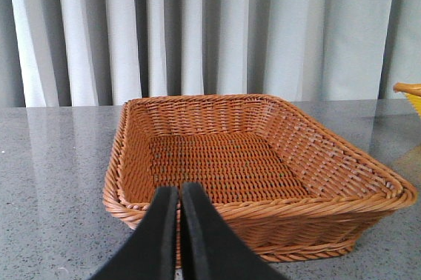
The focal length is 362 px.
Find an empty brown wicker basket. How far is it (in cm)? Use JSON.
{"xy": [244, 212], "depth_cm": 24.9}
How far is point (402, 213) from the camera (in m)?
0.374
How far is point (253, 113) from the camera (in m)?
0.569
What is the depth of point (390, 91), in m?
0.775
